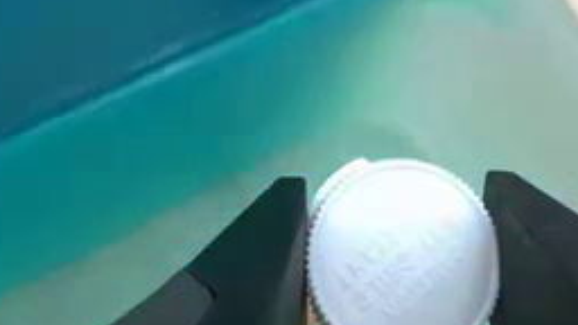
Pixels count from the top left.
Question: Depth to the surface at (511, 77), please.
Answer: It's 20.4 centimetres away.

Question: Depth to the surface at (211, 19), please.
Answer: It's 19.0 centimetres away.

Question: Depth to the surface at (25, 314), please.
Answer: It's 16.5 centimetres away.

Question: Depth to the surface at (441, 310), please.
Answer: It's 9.3 centimetres away.

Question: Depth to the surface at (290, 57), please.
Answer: It's 13.3 centimetres away.

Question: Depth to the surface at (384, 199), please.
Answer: It's 9.7 centimetres away.

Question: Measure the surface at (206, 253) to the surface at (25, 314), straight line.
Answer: ~10.2 centimetres

